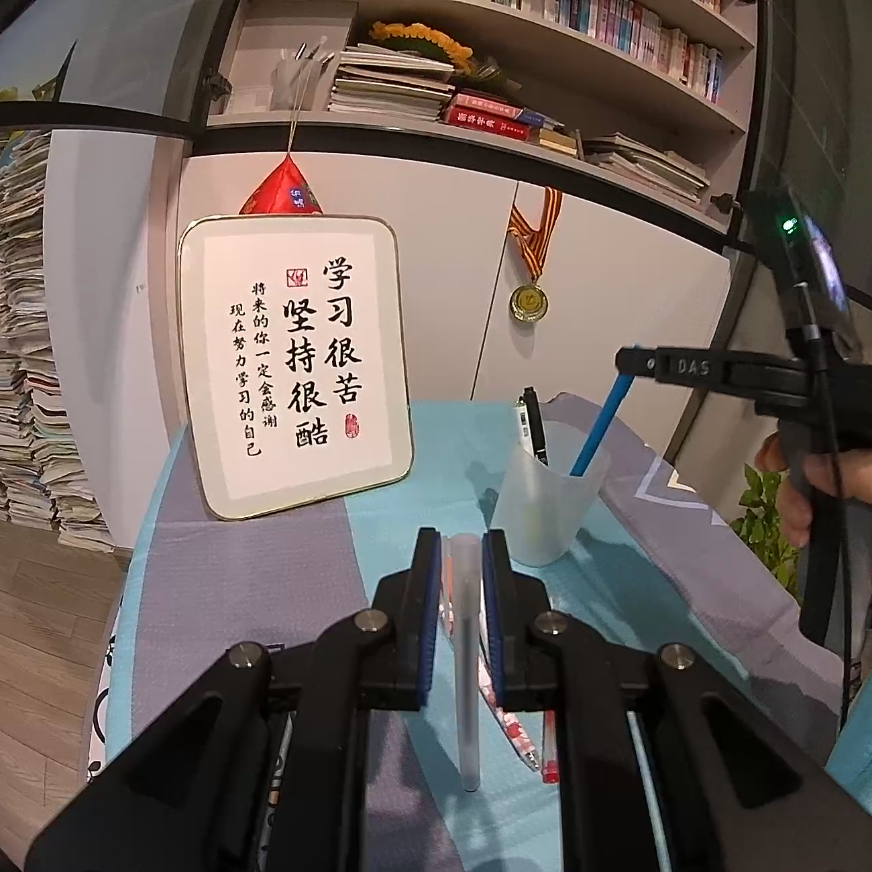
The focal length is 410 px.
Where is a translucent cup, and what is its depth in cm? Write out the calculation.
Position in the image: (540, 510)
Edge pixels: (504, 476), (585, 513)
Span in pixels = sqrt((585 - 504)^2 + (513 - 476)^2) = 89 px
True span ≈ 6.8 cm
Depth = focal length * true span / span in pixels = 410 * 6.8 / 89 = 31.3 cm
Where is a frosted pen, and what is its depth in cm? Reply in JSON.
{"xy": [465, 613], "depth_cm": 13.2}
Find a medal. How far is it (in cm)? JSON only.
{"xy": [529, 304], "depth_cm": 64.8}
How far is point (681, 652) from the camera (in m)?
0.06
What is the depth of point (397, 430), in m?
0.37
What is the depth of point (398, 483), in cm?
37.5
